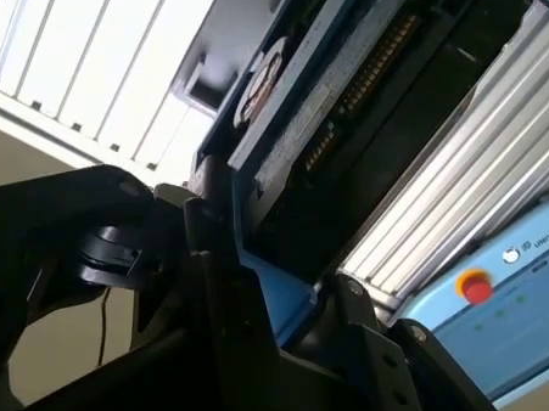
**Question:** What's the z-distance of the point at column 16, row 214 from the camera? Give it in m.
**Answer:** I'd say 0.083m.

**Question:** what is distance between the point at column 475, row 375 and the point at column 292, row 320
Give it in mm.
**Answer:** 568mm

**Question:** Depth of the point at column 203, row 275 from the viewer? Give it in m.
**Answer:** Estimated at 0.089m.

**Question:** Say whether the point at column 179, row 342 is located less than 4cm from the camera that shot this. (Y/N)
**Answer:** N

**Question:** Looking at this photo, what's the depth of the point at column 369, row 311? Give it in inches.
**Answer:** 4.7in.

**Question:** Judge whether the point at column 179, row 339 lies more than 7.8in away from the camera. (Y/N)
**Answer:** N

